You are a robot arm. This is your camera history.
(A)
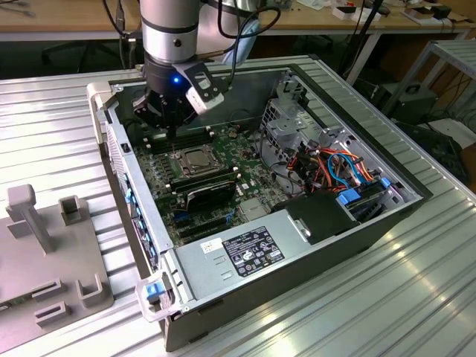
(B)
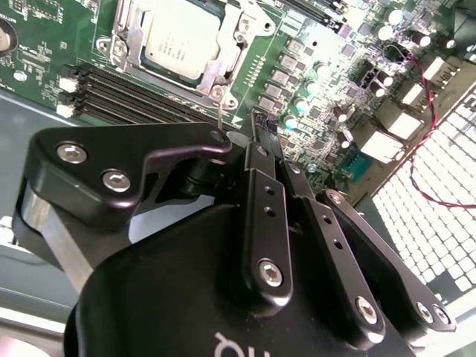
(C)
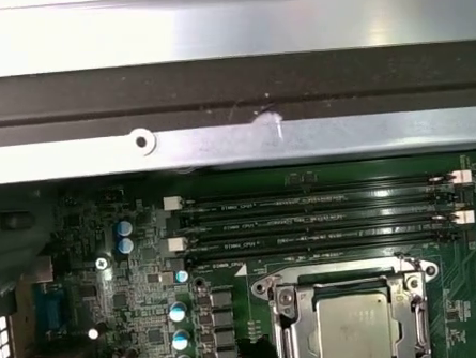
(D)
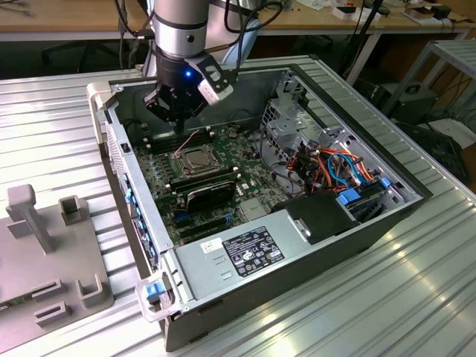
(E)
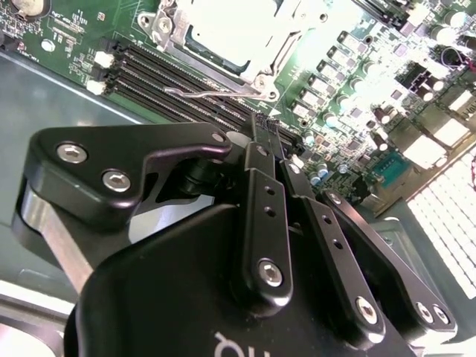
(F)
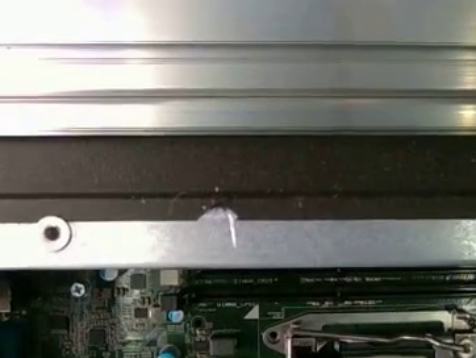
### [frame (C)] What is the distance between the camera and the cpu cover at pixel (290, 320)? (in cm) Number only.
21.9

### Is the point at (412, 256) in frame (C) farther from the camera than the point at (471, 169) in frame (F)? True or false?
true

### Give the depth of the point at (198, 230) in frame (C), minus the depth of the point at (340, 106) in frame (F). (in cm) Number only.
-3.5

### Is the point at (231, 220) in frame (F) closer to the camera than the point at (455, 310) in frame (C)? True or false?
true

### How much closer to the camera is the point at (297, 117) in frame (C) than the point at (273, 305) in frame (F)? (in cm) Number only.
14.3

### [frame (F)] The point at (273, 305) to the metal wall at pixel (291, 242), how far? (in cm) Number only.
15.6

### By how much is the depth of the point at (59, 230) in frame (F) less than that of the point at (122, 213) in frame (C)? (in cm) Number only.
14.8

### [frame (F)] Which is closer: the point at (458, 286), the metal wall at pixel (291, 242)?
metal wall at pixel (291, 242)

